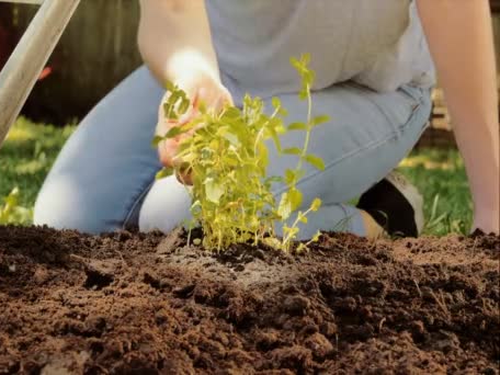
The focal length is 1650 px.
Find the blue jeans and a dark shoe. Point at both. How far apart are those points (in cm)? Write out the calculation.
Blue jeans: pixel (146, 202), depth ≈ 309.8 cm
Dark shoe: pixel (395, 205), depth ≈ 330.3 cm
Offset in the image plane ≈ 49.4 cm
Depth offset = 330.3 − 309.8 = 20.5 cm
Straight-line distance = √(offset in the image plane² + depth offset²) = √(49.4² + 20.5²) = 53.5 cm
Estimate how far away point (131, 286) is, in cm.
205.5
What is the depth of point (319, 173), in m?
3.03
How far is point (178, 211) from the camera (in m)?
2.94
